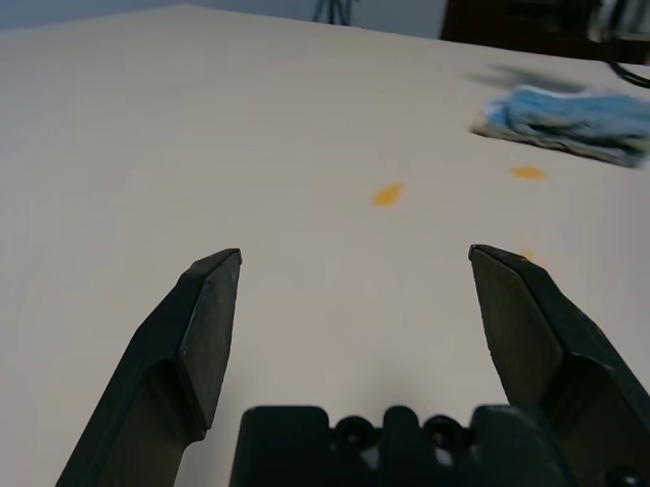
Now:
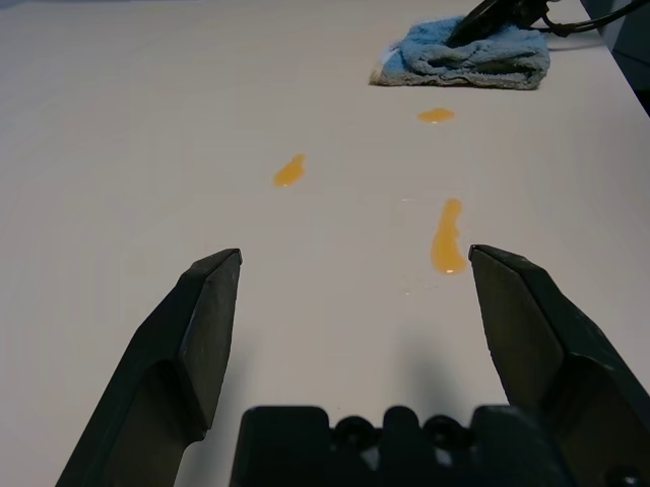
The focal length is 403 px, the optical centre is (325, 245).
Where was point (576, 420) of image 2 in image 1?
on the gripper
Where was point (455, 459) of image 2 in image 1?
on the gripper
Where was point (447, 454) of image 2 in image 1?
on the gripper
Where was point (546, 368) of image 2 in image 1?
on the gripper
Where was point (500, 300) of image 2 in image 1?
on the gripper
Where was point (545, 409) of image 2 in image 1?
on the gripper
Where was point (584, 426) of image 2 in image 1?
on the gripper
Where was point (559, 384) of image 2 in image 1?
on the gripper
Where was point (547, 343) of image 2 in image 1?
on the gripper
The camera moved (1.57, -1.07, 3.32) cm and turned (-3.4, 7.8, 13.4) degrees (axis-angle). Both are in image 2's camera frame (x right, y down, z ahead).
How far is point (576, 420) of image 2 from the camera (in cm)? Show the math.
Same point in image 1: it moves with the camera, so can't triangulate
Estimated depth ≈ 8.0 cm
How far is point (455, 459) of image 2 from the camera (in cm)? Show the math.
Same point in image 1: it moves with the camera, so can't triangulate
Estimated depth ≈ 5.8 cm
